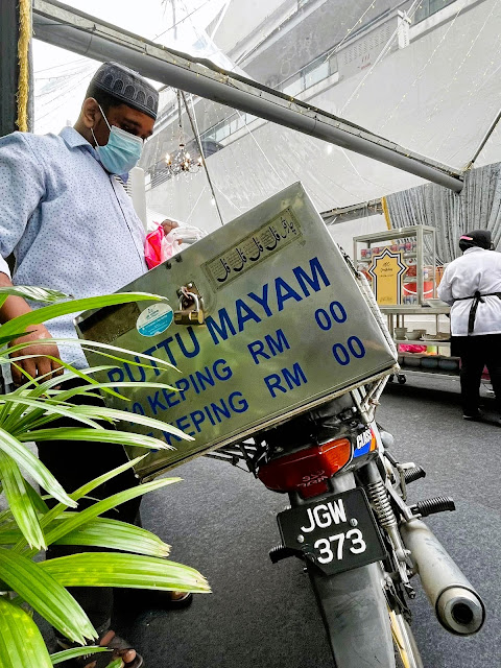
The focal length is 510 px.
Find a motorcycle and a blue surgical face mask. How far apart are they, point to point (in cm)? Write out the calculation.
Motorcycle: pixel (358, 529), depth ≈ 105.7 cm
Blue surgical face mask: pixel (119, 149), depth ≈ 144.0 cm
Gap across the image ≈ 109.1 cm
Depth gap = 144.0 − 105.7 = 38.3 cm
Straight-line distance = √(gap across the image² + depth gap²) = √(109.1² + 38.3²) = 115.6 cm
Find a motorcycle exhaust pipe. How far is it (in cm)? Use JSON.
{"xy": [444, 581], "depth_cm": 108.1}
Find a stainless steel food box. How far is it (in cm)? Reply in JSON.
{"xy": [244, 331], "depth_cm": 97.6}
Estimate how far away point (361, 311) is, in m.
0.916
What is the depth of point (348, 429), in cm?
110.7
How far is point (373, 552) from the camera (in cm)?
103.5
